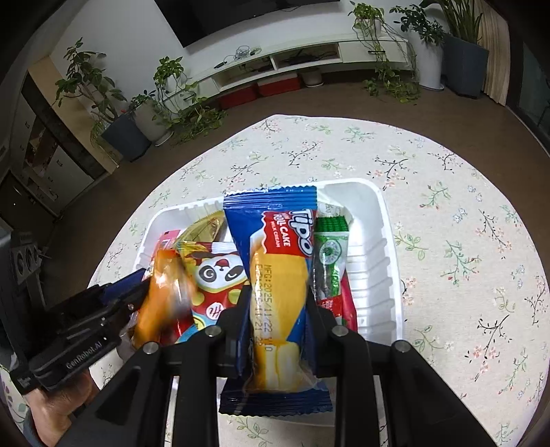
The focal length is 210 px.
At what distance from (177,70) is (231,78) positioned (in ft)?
1.615

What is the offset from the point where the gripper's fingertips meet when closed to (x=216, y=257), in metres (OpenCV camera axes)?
(-0.041, -0.024, 0.012)

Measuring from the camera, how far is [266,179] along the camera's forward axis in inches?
10.06

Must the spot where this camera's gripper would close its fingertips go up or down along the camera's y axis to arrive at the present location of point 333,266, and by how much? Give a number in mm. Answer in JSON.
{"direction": "up", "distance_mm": 20}

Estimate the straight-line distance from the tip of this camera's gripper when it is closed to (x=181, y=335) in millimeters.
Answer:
85

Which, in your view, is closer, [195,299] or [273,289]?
[273,289]

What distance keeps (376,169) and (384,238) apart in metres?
0.110

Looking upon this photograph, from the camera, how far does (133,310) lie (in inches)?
4.98

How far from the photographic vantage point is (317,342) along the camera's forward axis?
73 millimetres

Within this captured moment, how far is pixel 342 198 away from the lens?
0.613 feet

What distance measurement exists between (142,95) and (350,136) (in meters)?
2.076

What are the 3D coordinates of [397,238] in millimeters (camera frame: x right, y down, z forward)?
(109, -1, 167)

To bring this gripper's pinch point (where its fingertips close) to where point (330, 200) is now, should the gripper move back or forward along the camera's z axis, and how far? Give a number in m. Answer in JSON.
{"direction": "forward", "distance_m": 0.056}

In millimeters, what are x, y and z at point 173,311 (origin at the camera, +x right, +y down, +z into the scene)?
(-78, 55, 141)

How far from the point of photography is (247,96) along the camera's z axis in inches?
58.15

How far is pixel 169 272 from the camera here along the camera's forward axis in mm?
150

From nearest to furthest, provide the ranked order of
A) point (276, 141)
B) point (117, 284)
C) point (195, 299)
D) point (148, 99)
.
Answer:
point (195, 299)
point (117, 284)
point (276, 141)
point (148, 99)

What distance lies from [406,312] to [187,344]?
15.2 cm

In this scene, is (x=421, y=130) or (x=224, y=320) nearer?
(x=224, y=320)

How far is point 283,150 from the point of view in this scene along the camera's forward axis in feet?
0.904

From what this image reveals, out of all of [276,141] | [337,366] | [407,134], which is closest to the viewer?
[337,366]

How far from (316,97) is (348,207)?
1467 mm

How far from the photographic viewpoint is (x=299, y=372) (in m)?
0.081

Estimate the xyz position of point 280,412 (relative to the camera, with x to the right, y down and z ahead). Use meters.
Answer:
(0.002, 0.082, 0.075)

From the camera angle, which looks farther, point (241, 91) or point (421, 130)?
point (241, 91)

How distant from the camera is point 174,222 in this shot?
0.253 metres

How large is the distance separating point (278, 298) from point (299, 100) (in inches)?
62.48
